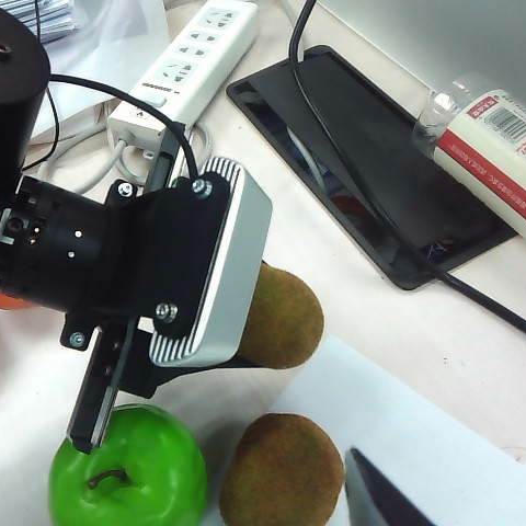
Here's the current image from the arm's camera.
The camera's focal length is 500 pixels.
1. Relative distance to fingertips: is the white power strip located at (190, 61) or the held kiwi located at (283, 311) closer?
The held kiwi
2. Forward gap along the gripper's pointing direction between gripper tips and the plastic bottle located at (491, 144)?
10.3 inches
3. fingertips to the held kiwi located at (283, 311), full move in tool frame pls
1.9 inches to the right, 2.6 inches down, 5.3 inches forward
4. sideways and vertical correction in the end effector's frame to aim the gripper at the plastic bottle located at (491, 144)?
7.7 inches to the right, 0.9 inches down
